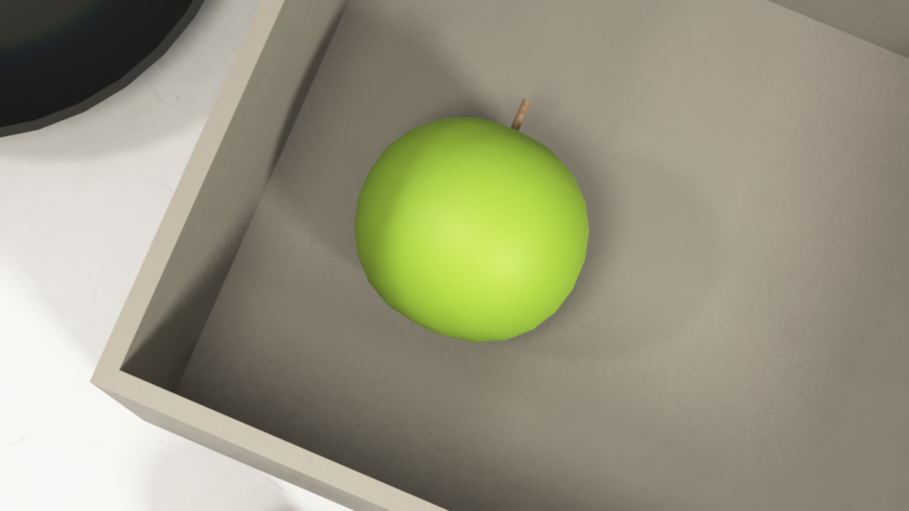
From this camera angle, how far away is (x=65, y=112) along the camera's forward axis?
75.0 centimetres

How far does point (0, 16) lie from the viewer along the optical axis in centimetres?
78.8

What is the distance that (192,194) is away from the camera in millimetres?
662

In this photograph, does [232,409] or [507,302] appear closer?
[507,302]

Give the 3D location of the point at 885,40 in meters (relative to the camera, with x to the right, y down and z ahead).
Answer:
(0.131, -0.066, 0.779)

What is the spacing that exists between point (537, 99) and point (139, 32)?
12.3cm

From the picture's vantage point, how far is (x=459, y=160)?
0.72 m

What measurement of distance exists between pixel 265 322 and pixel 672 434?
0.418 ft

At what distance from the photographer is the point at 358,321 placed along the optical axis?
775mm

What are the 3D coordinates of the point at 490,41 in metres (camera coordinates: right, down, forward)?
(0.011, -0.066, 0.788)

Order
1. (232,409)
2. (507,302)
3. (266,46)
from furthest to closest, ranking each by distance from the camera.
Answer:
(232,409)
(507,302)
(266,46)

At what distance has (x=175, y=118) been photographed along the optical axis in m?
0.79

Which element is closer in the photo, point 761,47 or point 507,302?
point 507,302

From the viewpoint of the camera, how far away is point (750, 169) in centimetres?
78.3

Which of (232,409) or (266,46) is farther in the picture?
(232,409)

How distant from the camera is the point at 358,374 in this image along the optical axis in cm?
77.3

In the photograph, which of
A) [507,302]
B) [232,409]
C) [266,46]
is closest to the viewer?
[266,46]

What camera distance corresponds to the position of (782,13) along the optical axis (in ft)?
2.59

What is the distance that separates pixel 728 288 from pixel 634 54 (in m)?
0.08

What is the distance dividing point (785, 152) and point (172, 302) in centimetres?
20.3

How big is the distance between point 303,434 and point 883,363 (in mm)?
177

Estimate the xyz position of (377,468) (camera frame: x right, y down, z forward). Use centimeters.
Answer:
(-2.3, 6.4, 76.9)
